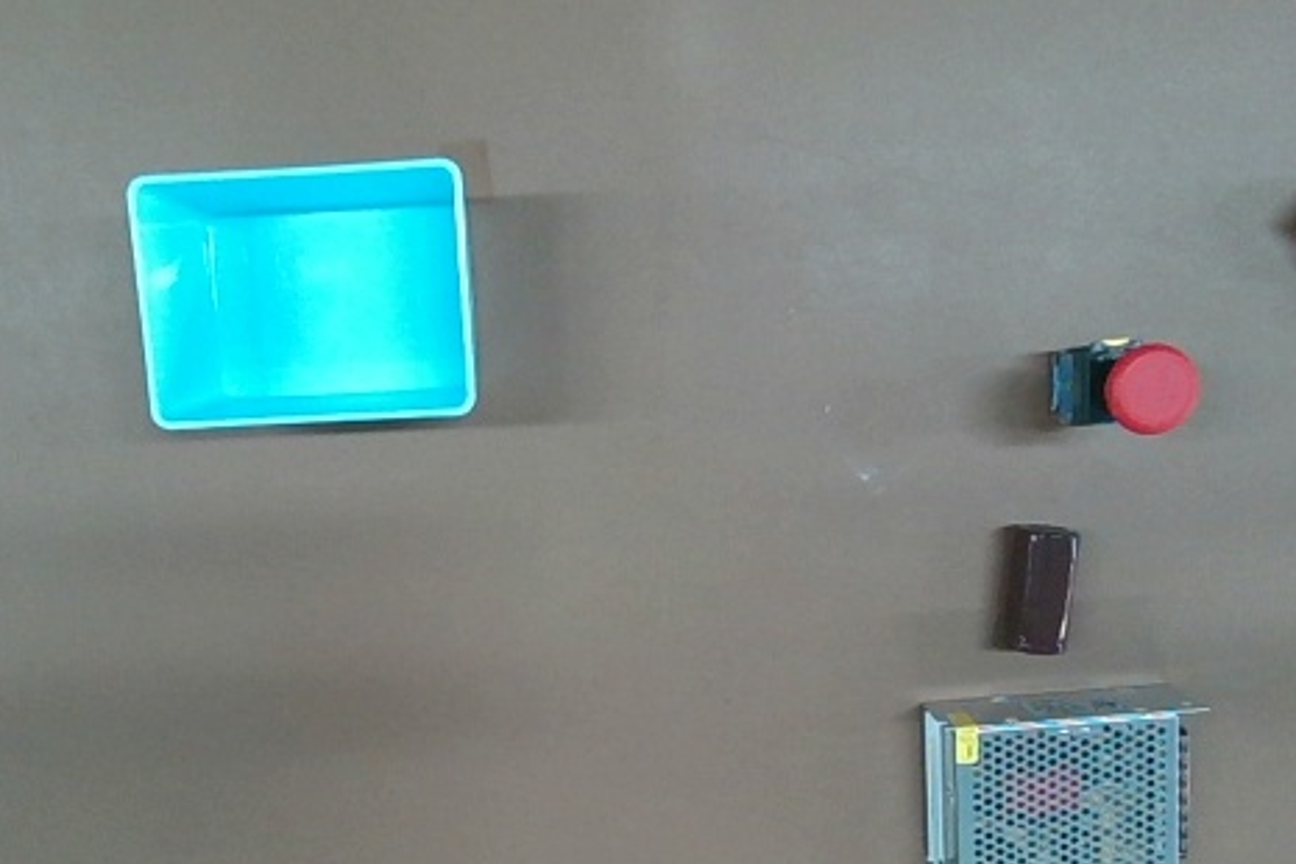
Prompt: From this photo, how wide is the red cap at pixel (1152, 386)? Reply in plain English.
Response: For the red cap at pixel (1152, 386), the width is 4.0 centimeters.

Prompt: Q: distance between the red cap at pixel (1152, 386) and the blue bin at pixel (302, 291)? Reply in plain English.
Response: Taking depth into account, the red cap at pixel (1152, 386) and the blue bin at pixel (302, 291) are 39.1 centimeters apart.

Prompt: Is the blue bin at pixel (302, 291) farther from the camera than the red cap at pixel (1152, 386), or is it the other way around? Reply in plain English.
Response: Between the red cap at pixel (1152, 386) and the blue bin at pixel (302, 291), the one that lies farther from the camera is the blue bin.

